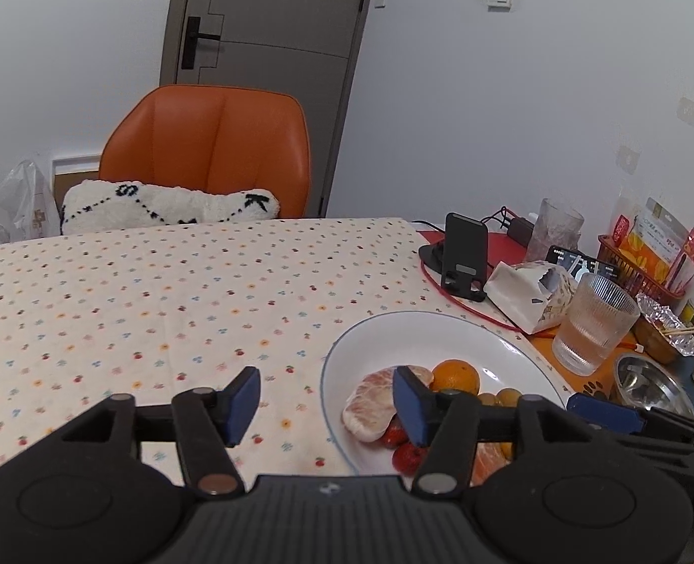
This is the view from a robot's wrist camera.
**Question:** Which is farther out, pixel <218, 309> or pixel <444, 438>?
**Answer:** Seen from the camera, of pixel <218, 309> and pixel <444, 438> the further one is pixel <218, 309>.

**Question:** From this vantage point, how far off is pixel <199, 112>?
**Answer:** Pixel <199, 112> sits 71.5 centimetres from the camera.

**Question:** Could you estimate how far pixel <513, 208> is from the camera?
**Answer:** Pixel <513, 208> is at a depth of 97.0 centimetres.

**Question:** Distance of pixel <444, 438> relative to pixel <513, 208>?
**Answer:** The real-world distance between pixel <513, 208> and pixel <444, 438> is approximately 102.8 centimetres.

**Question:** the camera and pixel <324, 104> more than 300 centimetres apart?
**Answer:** No

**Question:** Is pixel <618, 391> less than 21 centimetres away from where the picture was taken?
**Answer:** No

